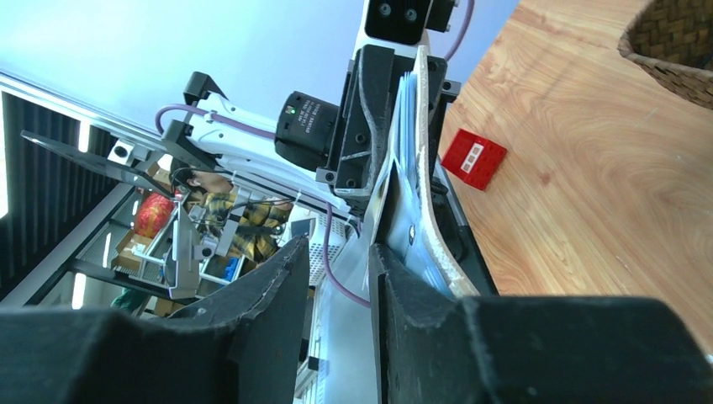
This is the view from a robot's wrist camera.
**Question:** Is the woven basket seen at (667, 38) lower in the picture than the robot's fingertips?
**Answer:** No.

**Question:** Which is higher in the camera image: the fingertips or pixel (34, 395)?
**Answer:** In the camera image, the fingertips appear higher than pixel (34, 395).

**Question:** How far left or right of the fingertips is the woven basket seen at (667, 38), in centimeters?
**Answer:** About 24.0 cm right, I think.

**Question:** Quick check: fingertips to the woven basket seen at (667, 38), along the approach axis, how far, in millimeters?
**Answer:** 183 mm more.

